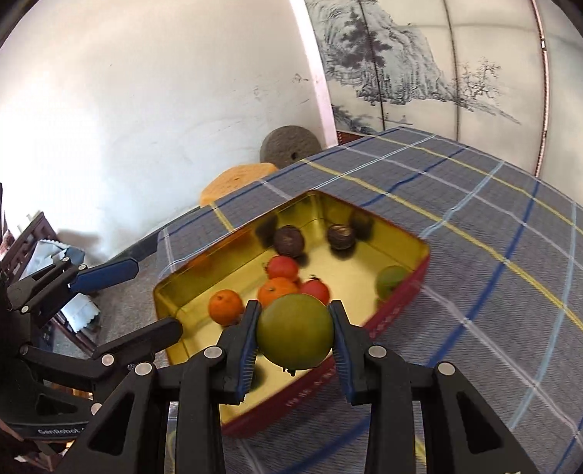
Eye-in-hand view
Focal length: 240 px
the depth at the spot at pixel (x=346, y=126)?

153.7 cm

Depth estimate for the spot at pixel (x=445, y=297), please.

18.8 cm

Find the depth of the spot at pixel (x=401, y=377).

6.1 cm

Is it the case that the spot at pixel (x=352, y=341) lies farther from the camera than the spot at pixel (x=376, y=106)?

no

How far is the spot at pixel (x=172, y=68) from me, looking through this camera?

102.7 cm

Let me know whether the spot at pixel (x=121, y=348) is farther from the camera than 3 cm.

yes

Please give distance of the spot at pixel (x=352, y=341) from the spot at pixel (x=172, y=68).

160.2 cm

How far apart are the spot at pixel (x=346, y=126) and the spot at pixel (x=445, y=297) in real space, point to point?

161.3 cm

